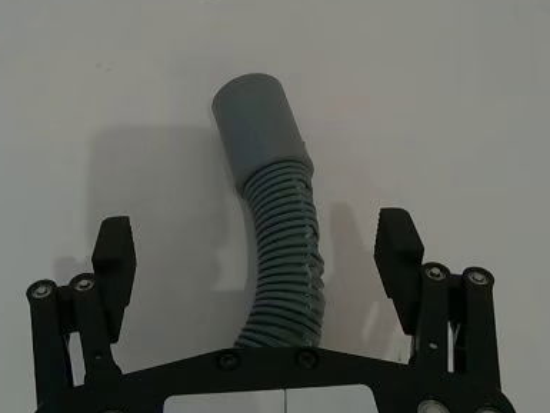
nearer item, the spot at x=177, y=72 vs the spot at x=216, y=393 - the spot at x=216, y=393
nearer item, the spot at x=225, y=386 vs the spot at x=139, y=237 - the spot at x=225, y=386
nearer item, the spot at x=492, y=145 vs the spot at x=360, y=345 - the spot at x=360, y=345
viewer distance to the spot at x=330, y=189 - 20.1 cm
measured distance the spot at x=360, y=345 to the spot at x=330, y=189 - 5.4 cm
